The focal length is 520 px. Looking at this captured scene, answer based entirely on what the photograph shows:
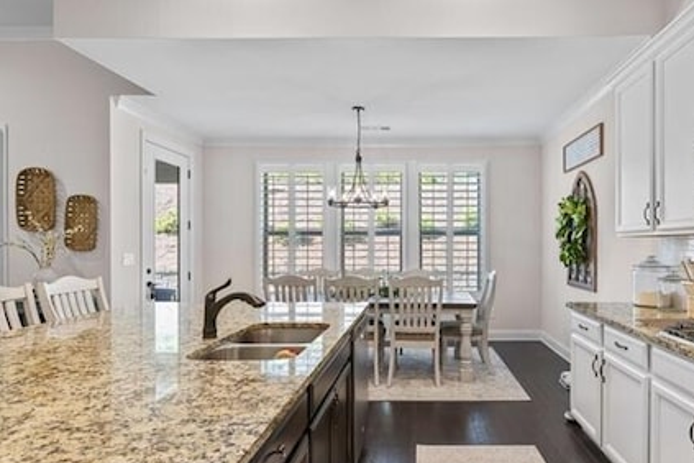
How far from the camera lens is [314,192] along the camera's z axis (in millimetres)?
7151

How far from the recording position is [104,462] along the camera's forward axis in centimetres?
99

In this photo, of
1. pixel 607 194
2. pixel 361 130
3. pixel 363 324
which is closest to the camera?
pixel 363 324

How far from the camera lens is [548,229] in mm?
6339

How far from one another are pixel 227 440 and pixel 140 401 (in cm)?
40

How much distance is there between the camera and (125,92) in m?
5.13

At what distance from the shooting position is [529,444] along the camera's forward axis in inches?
128

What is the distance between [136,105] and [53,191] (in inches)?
43.1

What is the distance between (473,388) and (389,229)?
2922mm

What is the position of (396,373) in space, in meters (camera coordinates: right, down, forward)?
(0.50, 1.41, 5.07)

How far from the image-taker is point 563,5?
3.29 metres

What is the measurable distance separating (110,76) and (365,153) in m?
3.09

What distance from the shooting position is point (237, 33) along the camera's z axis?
3.57 m

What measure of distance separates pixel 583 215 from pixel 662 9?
204cm

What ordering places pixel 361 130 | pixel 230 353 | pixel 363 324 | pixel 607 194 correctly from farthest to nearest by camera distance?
pixel 361 130 → pixel 607 194 → pixel 363 324 → pixel 230 353

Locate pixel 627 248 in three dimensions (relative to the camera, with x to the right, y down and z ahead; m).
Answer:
(2.25, 0.14, 3.87)

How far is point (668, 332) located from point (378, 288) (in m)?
3.11

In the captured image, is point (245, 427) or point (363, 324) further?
point (363, 324)

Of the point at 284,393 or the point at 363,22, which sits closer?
the point at 284,393

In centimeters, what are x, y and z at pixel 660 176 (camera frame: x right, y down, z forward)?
(181, -32, 277)

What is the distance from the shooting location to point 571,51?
3.55 meters

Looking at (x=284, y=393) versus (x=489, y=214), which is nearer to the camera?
(x=284, y=393)

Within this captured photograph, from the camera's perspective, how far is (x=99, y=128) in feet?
16.9
